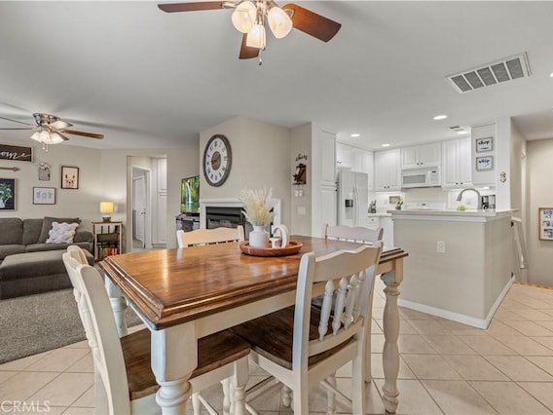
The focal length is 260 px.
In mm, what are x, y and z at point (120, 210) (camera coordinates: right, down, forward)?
(-3433, 74, 5773)

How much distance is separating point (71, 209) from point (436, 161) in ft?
23.9

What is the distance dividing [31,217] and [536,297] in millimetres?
7915

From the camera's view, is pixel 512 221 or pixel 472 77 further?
pixel 512 221

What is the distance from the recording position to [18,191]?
4.81 m

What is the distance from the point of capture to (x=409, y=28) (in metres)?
1.77

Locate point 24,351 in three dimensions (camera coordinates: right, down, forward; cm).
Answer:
(-194, 110, 203)

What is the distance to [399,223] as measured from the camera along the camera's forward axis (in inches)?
116

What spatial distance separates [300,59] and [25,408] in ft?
9.57

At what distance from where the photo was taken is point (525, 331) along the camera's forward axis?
229 cm

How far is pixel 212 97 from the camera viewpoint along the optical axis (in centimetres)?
296

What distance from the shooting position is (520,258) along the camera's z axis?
153 inches

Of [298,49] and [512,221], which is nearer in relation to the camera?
[298,49]

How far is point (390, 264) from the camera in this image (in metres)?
1.38

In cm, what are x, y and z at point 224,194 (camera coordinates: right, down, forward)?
(-79, -20, 397)

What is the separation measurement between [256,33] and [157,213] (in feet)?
22.3

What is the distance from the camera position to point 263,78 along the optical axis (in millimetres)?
2476

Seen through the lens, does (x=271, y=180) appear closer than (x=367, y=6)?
No

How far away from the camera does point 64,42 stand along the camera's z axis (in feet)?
6.31

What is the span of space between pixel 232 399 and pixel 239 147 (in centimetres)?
300

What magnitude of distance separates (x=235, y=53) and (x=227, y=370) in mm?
2131

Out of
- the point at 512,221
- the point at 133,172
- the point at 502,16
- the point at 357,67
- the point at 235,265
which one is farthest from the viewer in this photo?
the point at 133,172

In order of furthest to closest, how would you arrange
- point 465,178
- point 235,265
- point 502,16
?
point 465,178 > point 502,16 > point 235,265
